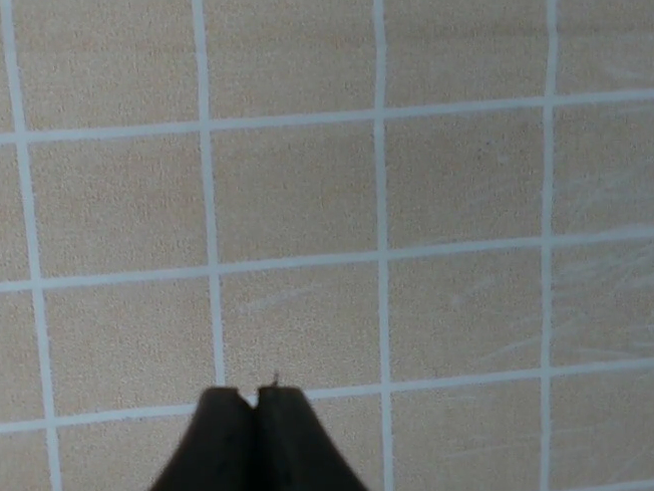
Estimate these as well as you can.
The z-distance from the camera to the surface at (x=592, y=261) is 267 mm.
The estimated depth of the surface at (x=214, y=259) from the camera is 240 mm.
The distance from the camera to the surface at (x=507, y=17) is 245 mm.
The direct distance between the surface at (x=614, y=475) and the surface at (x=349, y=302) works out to 100 mm.
